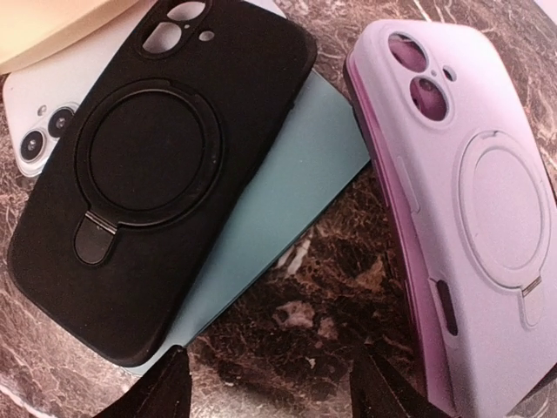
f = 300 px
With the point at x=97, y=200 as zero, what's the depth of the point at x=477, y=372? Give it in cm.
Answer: -2.5cm
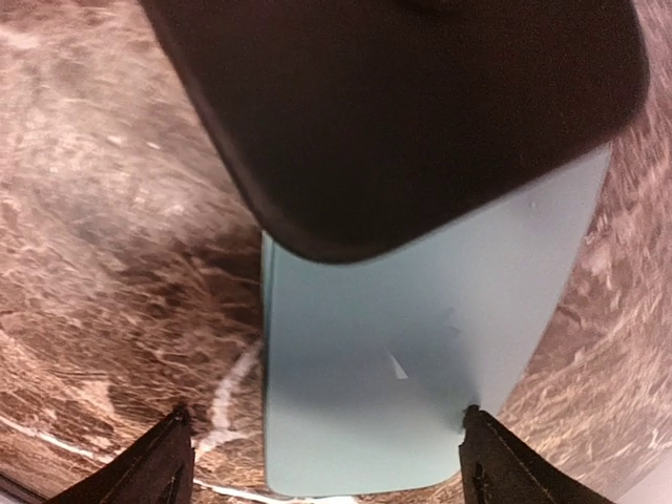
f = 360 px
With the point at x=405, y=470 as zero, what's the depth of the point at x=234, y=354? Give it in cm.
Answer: -2.5cm
